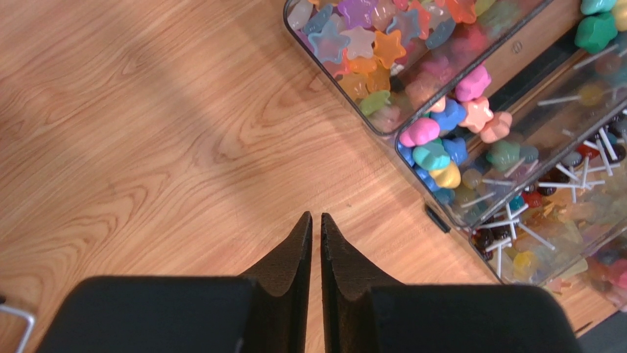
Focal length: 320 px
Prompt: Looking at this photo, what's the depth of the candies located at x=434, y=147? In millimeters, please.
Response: Depth: 201 mm.

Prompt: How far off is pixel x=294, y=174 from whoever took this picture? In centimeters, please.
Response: Around 22.3 cm.

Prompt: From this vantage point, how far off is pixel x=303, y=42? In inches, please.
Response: Roughly 7.4 in from the viewpoint.

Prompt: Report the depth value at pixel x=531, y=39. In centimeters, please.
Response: Pixel x=531, y=39 sits about 21.3 cm away.

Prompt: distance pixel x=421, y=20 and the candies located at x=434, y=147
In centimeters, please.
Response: ~7.5 cm

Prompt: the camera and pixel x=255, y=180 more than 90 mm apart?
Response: yes

